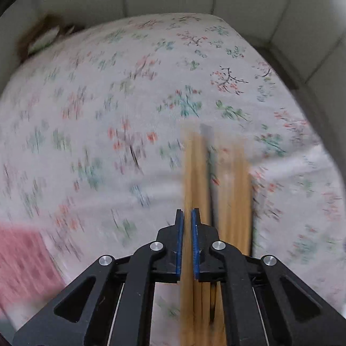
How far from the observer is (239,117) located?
17.4 cm

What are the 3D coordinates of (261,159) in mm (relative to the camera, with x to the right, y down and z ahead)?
(96, -15, 161)

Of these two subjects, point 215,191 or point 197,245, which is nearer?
point 197,245

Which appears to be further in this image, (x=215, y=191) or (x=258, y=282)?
(x=215, y=191)

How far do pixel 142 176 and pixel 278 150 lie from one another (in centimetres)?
15.7

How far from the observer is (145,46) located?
0.680 ft

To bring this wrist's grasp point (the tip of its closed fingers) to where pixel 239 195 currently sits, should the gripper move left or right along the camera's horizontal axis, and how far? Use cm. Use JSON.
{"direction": "right", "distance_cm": 5.2}

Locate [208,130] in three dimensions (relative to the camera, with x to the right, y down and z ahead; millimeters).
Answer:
(37, -46, 169)

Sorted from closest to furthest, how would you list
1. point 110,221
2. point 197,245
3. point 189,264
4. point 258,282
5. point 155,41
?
point 258,282 < point 197,245 < point 189,264 < point 110,221 < point 155,41

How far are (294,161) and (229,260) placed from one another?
16.3cm

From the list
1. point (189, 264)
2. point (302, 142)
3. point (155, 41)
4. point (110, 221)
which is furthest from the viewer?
point (155, 41)

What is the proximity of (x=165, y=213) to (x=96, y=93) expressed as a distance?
0.571ft

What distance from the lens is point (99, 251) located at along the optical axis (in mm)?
134

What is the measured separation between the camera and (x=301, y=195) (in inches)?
5.80

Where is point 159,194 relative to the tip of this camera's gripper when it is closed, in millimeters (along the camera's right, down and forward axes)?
(-24, -16, 21)

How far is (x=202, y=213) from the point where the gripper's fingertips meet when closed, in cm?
1.8

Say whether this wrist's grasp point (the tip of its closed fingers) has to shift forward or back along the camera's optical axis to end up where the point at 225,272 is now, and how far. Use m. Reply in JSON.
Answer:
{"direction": "back", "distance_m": 0.068}

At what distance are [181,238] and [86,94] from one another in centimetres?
21.1

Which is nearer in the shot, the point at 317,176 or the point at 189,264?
the point at 189,264

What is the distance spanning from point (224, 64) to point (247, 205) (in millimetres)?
203

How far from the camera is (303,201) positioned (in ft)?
0.476

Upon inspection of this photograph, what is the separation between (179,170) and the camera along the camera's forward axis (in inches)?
6.17

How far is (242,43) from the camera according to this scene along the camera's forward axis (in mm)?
220

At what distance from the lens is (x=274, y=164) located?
159mm

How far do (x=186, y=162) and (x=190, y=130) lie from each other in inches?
1.43

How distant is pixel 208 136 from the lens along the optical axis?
16.7cm

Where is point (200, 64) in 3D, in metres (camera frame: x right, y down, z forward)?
(0.036, -0.156, 0.197)
